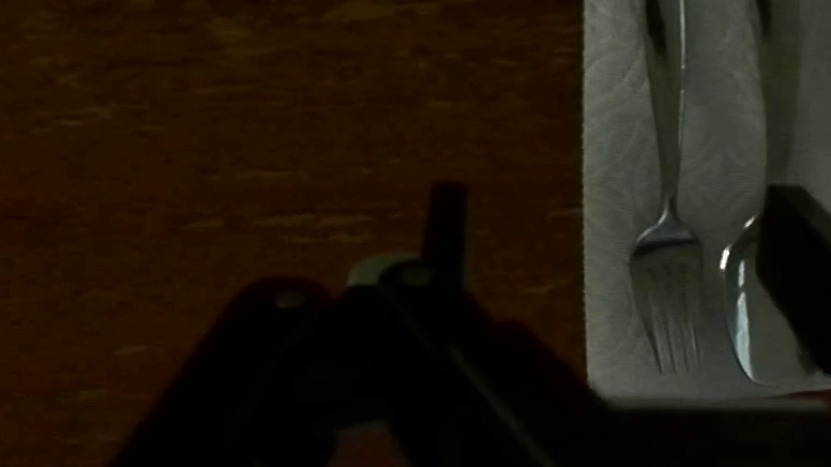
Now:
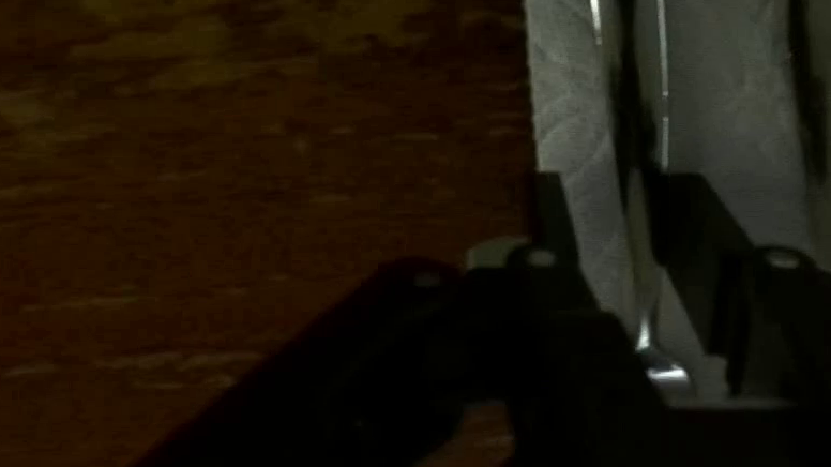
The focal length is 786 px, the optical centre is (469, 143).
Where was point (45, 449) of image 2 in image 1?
[206, 287]
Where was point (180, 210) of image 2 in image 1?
[331, 108]
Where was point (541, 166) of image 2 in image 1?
[585, 87]
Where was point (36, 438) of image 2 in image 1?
[200, 278]
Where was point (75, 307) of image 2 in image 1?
[245, 178]
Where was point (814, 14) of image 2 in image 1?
out of view
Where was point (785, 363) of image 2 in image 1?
on the gripper
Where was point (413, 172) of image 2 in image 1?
[497, 88]
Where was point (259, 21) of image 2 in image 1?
out of view
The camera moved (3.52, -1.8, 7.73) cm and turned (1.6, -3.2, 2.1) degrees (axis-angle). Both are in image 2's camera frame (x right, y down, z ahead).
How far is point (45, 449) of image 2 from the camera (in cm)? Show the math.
Same point in image 1: (206, 287)
Lens distortion: small
Corrected for the turn = (206, 287) rotated by (-1.6, 3.2, -2.1) degrees = (258, 316)
Parallax in x = 258 − 45 = 213 px
Pixels from centre = 258 − 469 = -211 px
Depth = (focal length × move right − pixels from centre × move ahead) ÷ parallax = (786 × 3.52 − (-211) × 7.73) ÷ 213 = (2766.72 − (-1631.03)) ÷ 213 = 4397.75 ÷ 213 = 20.6 cm
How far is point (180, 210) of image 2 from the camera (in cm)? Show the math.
Same point in image 1: (331, 108)
Lens distortion: small
Corrected for the turn = (331, 108) rotated by (-1.6, 3.2, -2.1) degrees = (375, 134)
Parallax in x = 375 − 180 = 195 px
Pixels from centre = 375 − 469 = -94 px
Depth = (focal length × move right − pixels from centre × move ahead) ÷ parallax = (786 × 3.52 − (-94) × 7.73) ÷ 195 = (2766.72 − (-726.62)) ÷ 195 = 3493.34 ÷ 195 = 17.9 cm
